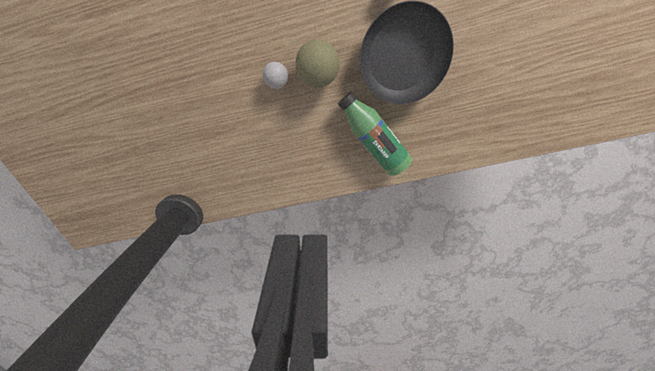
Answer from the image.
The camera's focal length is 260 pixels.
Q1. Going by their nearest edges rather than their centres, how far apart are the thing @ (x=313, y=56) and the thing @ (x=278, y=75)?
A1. 0.018 m

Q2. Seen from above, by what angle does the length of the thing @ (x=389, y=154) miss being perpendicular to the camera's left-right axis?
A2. 42°

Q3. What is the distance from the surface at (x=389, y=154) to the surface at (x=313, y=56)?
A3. 0.194 m

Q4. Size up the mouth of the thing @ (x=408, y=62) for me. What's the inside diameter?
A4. 0.136 m

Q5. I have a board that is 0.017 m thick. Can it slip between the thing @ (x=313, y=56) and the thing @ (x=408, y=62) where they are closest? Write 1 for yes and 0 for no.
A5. 1

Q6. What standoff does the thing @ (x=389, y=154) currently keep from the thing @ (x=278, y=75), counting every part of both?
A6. 0.088 m

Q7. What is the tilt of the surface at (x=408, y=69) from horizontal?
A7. 0°

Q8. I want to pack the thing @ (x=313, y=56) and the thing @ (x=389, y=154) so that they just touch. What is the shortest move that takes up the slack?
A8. 0.032 m

